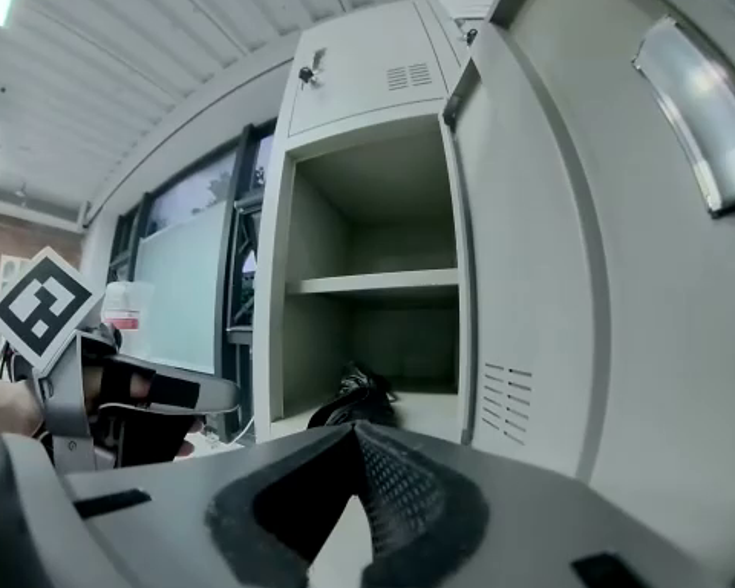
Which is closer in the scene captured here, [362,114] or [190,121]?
[362,114]

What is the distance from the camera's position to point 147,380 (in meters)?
0.109

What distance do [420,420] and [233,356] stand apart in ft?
4.179

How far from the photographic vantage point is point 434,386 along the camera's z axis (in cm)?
50.7

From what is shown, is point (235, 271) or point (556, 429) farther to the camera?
point (235, 271)

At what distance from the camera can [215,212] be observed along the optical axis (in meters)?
1.467

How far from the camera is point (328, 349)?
482mm

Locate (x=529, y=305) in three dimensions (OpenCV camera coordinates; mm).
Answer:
(117, 7, 149)

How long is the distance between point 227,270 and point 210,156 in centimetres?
130.9

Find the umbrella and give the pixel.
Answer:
[356, 388]

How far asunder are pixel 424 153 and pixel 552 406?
37.5 centimetres

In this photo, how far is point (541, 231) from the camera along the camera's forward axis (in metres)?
0.134

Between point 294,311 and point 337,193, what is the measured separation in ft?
0.884

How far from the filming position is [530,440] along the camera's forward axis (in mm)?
123

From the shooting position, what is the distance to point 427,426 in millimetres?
282

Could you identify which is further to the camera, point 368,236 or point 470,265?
point 368,236

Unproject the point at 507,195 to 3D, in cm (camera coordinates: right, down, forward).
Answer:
(11.8, -8.4, 17.2)

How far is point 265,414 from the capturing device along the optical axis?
0.273 metres
